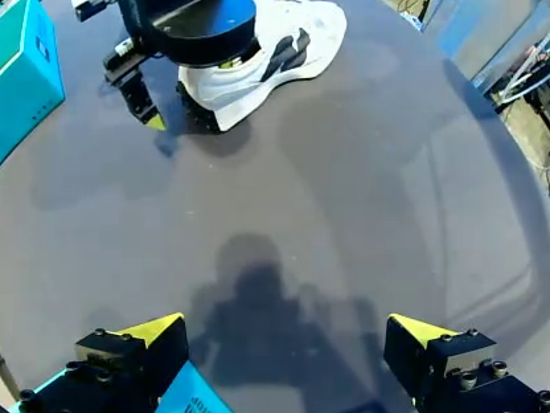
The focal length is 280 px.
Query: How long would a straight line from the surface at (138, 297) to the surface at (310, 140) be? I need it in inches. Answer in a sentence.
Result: The estimated distance from the surface at (310, 140) to the surface at (138, 297) is 11.3 inches.
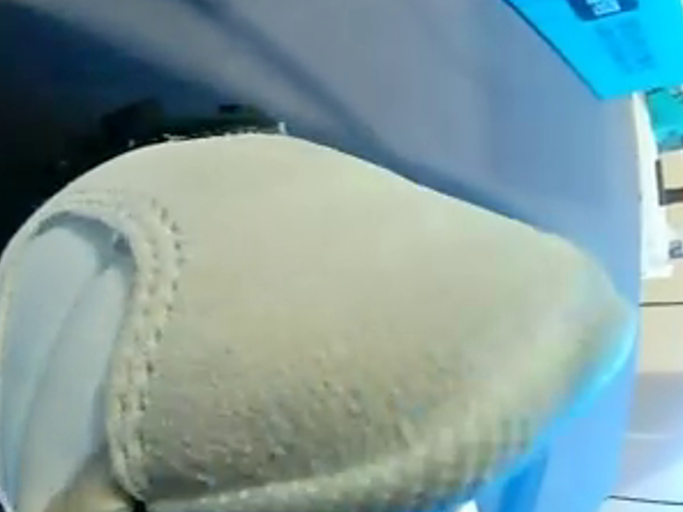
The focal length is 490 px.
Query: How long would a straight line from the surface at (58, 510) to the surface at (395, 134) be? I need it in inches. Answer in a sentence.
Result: The estimated distance from the surface at (395, 134) to the surface at (58, 510) is 7.5 inches.
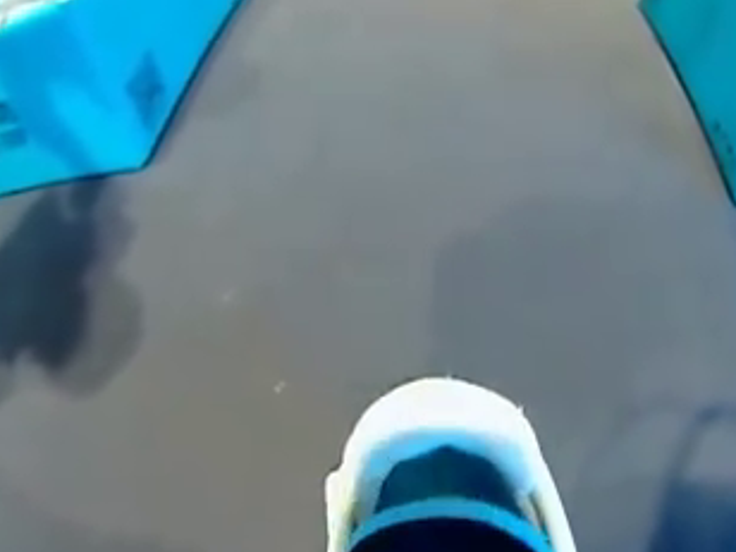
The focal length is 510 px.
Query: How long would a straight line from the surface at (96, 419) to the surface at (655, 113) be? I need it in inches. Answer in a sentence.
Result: The estimated distance from the surface at (655, 113) to the surface at (96, 419) is 17.0 inches.
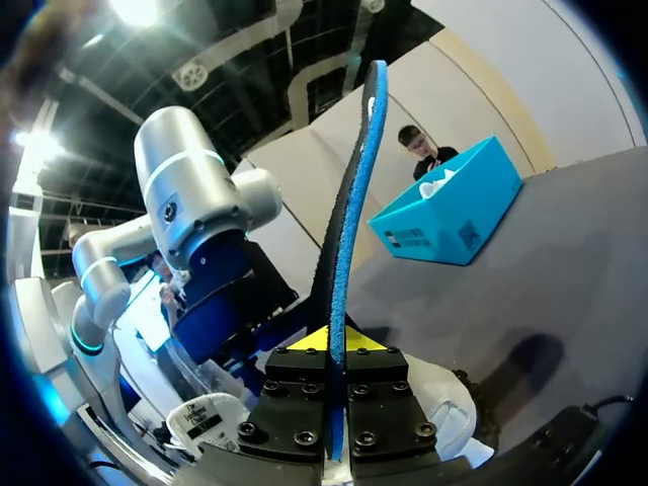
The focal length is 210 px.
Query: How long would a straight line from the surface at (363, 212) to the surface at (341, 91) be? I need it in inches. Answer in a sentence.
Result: The estimated distance from the surface at (341, 91) to the surface at (363, 212) is 189.1 inches.
